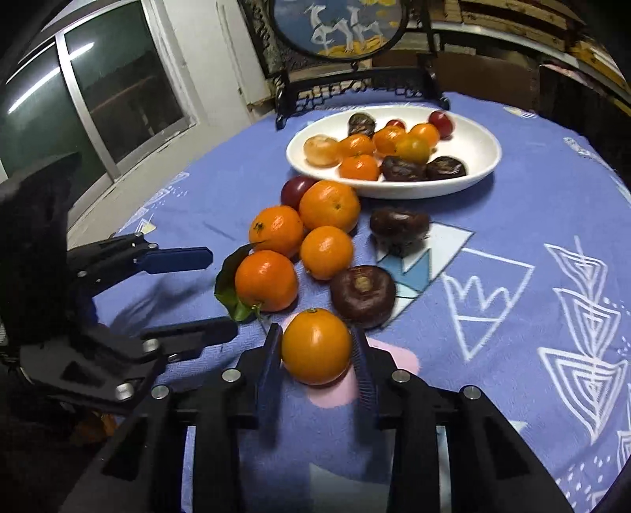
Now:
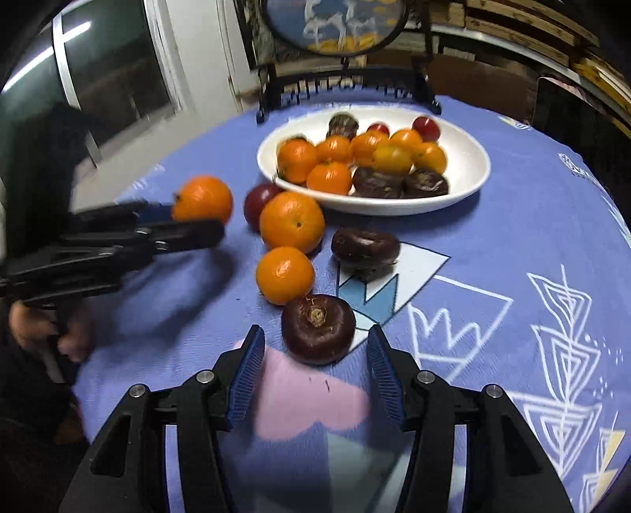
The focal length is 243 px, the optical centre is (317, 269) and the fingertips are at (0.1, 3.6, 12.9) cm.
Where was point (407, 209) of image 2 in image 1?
[432, 190]
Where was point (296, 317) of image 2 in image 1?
[344, 285]
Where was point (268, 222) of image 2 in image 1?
[308, 207]
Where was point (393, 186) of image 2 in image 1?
[417, 174]
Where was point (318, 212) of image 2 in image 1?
[353, 196]
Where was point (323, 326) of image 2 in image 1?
[370, 290]
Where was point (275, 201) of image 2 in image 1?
[313, 189]
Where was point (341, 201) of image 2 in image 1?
[374, 186]
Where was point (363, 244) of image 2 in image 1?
[399, 219]
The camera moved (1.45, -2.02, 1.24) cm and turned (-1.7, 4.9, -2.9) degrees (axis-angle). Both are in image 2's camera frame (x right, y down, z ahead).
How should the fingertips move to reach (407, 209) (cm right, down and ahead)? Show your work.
Match in image 1: (432, 190)
Lens distortion: too large to triangulate
Depth: about 16.4 cm
Right of the camera: about 6.5 cm
Down from the camera: about -4.3 cm
Offset = (right, down, depth) - fingertips = (6.5, -4.3, 16.4) - (0.1, 3.6, 12.9) = (6.4, -7.9, 3.5) cm
Between the fingers? no
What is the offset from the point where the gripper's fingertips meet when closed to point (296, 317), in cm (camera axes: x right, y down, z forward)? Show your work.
Match in image 1: (344, 285)
Lens distortion: small
Corrected for the turn = (344, 285) rotated by (1.7, -4.9, 2.9) degrees = (322, 279)
Shift in y = 279 - 317 = -38 px
Pixels from centre = 279 - 269 = 10 px
Depth = (focal length * move down - pixels from centre * move ahead) / shift = (243 * (-2.02) - 10 * 1.24) / (-38) = (-490.86 - 12.4) / (-38) = -503.26 / (-38) = 13.2 cm
Right of the camera = (x - centre x) * depth / focal length = (296 - 317) * 13.2 / 243 = -1.1 cm
Down from the camera = (y - centre y) * depth / focal length = (317 - 269) * 13.2 / 243 = 2.6 cm
Offset = (right, down, depth) - fingertips = (-1.1, 2.6, 13.2) - (0.1, 3.6, 12.9) = (-1.2, -1.0, 0.3) cm
Between the fingers? maybe
